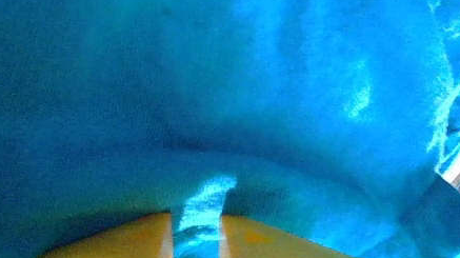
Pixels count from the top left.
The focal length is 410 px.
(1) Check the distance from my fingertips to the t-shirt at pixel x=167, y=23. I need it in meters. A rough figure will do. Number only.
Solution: 0.05
